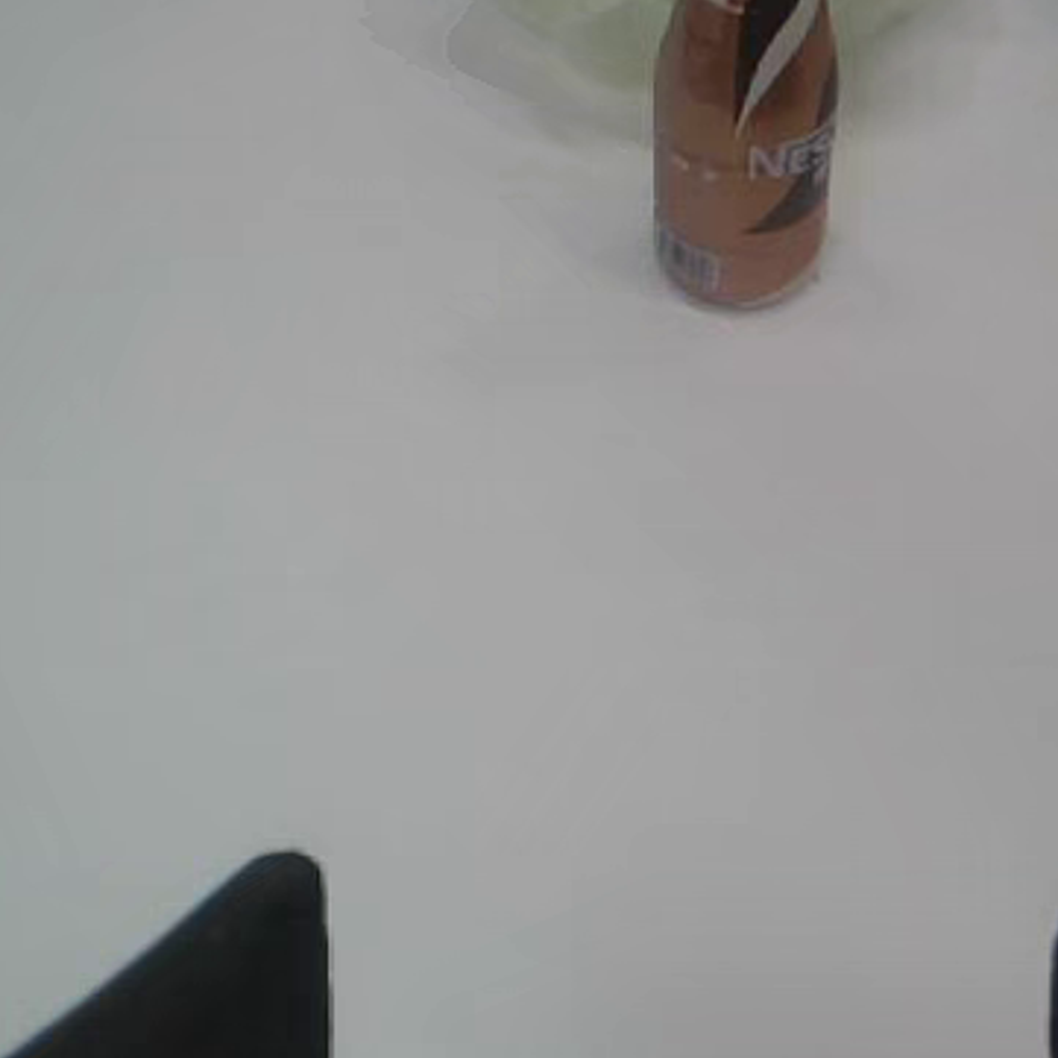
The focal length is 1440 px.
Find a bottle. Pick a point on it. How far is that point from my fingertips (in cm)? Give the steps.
Where the fingertips would meet: at (692, 950), depth ≈ 12.0 cm
Bottle: at (751, 51), depth ≈ 41.7 cm
Ahead = object depth - fingertip depth = 41.7 - 12.0 = 29.7 cm
Right of the fingertips ≈ 2.2 cm
Down from the fingertips ≈ -18.1 cm
Total distance = sqrt(ahead^2 + right^2 + down^2) = sqrt(29.7^2 + 2.2^2 + (-18.1)^2) = 34.9 cm
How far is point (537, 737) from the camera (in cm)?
39.6
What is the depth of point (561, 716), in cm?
40.0
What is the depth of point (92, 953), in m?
0.359
